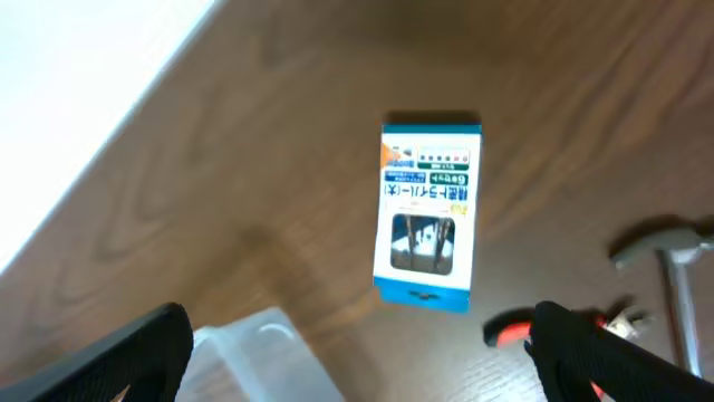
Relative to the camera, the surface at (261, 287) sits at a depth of 14.3 in.
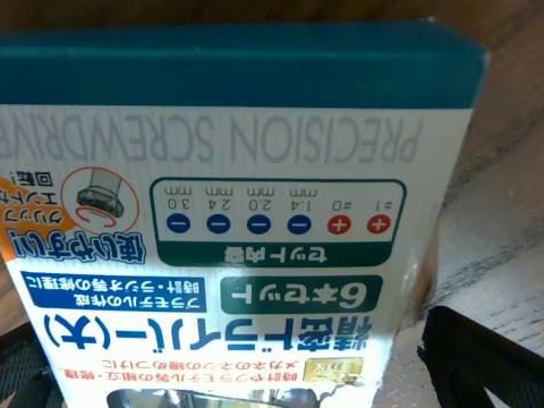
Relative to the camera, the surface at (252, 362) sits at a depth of 2.9 in.
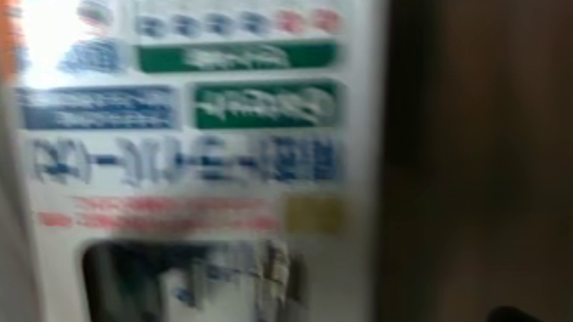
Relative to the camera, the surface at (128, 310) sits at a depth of 4.8 in.
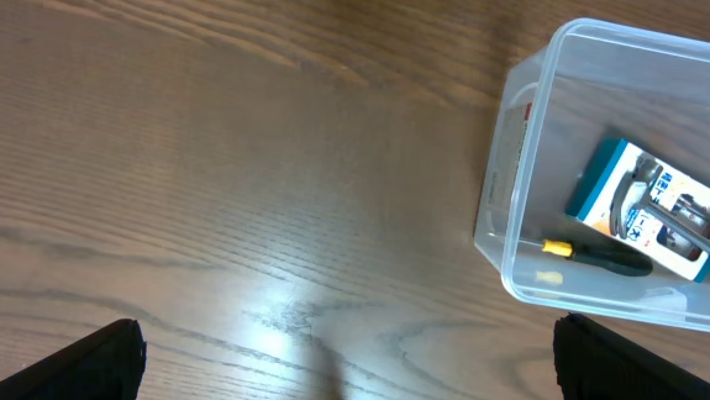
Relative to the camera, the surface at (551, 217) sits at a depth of 14.1 in.
